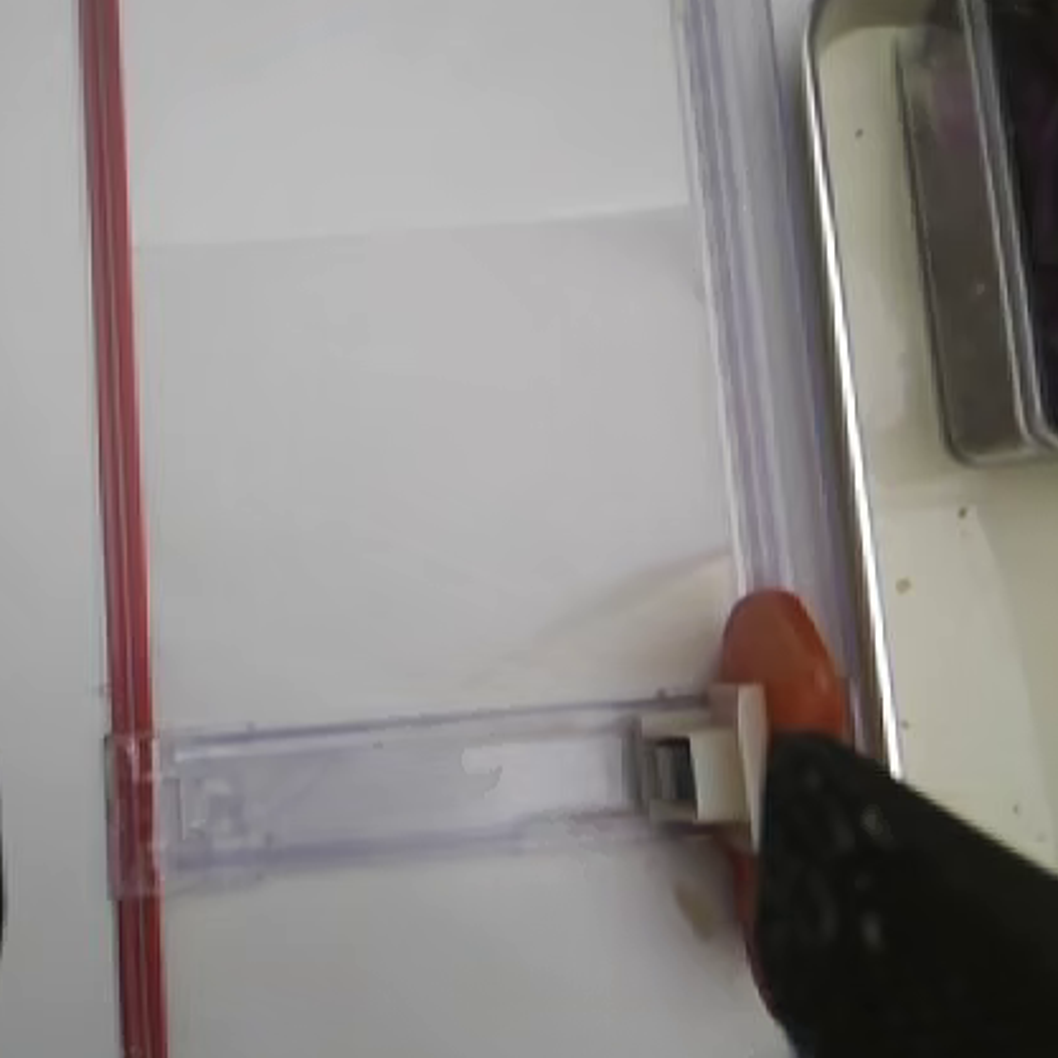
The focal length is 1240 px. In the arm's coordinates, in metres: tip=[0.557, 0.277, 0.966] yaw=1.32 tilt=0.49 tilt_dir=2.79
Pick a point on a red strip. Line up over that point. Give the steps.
Red strip: pixel (133, 1041)
Going straight down, the gripper lands at: (324, 735)
Gap right in the image: about -0.046 m
Gap up in the image: about -0.073 m
Image right, in the arm's axes = (cos(yaw), sin(yaw)) = (cos(1.32), sin(1.32)) = (0.248, 0.969)
Image up, in the arm's axes = (-sin(yaw), cos(yaw)) = (-0.969, 0.248)
Move = gap right * image right + gap up * image up = -0.046 * (0.248, 0.969) + (-0.073) * (-0.969, 0.248) = (0.059, -0.063) m
New position = tip + move = (0.557, 0.277) + (0.059, -0.063) = (0.616, 0.214) m
Distance to move = sqrt(0.059^2 + (-0.063)^2) = 0.086 m
Lined up before the move (within 0.02 m)? 0.086 >= 0.02, so no
